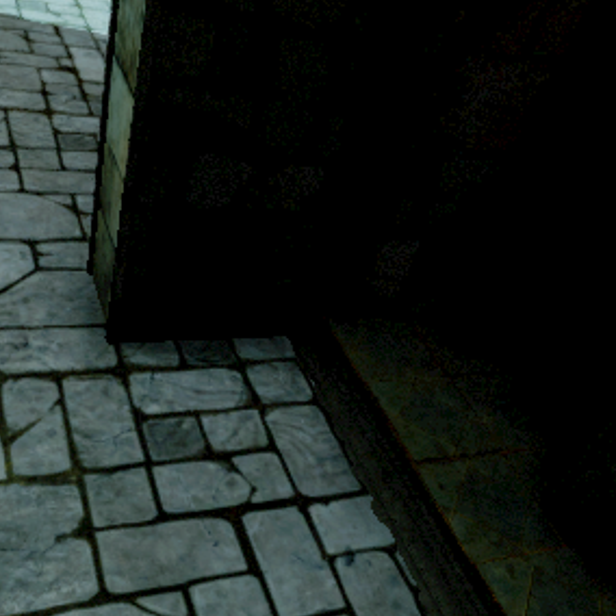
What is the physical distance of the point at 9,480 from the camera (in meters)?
4.08

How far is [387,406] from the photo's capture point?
5.15m

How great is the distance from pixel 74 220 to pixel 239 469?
3.18 meters

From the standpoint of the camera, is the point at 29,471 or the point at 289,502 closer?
the point at 29,471

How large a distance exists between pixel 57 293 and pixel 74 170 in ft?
6.97

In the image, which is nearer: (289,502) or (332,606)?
(332,606)

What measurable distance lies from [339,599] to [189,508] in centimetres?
109

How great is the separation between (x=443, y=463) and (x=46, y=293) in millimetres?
3383

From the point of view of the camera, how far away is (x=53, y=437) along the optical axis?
442 cm

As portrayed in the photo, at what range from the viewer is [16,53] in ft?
30.0

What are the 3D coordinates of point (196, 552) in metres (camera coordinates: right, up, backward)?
(-0.69, -1.50, -4.06)

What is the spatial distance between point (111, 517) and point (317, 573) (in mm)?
1324

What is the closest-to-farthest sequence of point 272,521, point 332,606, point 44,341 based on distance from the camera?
point 332,606, point 272,521, point 44,341

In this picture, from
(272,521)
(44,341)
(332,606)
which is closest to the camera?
(332,606)

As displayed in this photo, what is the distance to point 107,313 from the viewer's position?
5389 millimetres

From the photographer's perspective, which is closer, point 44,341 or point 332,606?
point 332,606

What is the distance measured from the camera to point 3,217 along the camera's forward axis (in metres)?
6.21

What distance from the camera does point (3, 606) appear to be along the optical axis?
3.45 metres

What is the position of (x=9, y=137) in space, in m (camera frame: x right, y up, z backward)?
(-3.23, 1.79, -7.42)

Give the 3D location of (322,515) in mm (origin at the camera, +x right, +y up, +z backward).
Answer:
(80, -1412, -4580)

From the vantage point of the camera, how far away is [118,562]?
3850 millimetres

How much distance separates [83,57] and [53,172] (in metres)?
3.32

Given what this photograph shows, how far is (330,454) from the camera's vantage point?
5.05 meters
